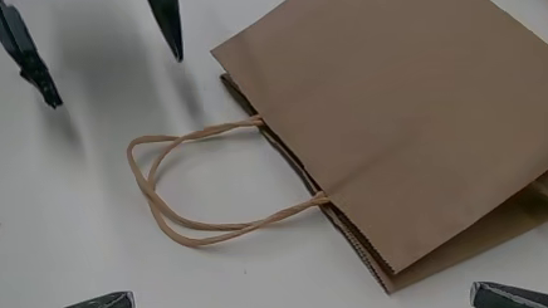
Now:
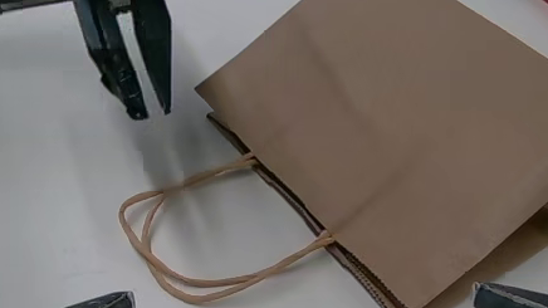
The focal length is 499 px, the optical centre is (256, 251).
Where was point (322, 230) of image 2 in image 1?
[318, 191]
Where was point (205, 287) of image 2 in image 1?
[202, 230]
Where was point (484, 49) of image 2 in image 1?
[491, 31]
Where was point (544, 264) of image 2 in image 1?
[527, 243]
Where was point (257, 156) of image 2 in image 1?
[263, 118]
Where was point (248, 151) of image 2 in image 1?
[255, 113]
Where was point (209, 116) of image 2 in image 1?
[222, 77]
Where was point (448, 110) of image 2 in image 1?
[450, 86]
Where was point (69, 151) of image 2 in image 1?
[83, 95]
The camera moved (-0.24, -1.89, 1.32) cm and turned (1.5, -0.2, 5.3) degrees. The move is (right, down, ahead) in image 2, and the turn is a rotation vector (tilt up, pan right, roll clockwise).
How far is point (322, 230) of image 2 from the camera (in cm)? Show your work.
Same point in image 1: (318, 191)
Lens distortion: small
Corrected for the turn = (318, 191) rotated by (-1.5, 0.2, -5.3) degrees = (314, 199)
Shift in y = 199 - 230 = -31 px
Pixels from centre = 199 - 251 = -52 px
Depth = (focal length × move down - pixels from centre × move ahead) / shift = (499 × (-1.89) - (-52) × 1.32) / (-31) = (-943.11 - (-68.64)) / (-31) = -874.47 / (-31) = 28.2 cm
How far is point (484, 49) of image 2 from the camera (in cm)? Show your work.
Same point in image 1: (491, 31)
Lens distortion: small
Corrected for the turn = (491, 31) rotated by (-1.5, 0.2, -5.3) degrees = (470, 26)
Shift in y = 26 - 49 = -23 px
Pixels from centre = 26 - 251 = -225 px
Depth = (focal length × move down - pixels from centre × move ahead) / shift = (499 × (-1.89) - (-225) × 1.32) / (-23) = (-943.11 - (-297)) / (-23) = -646.11 / (-23) = 28.1 cm
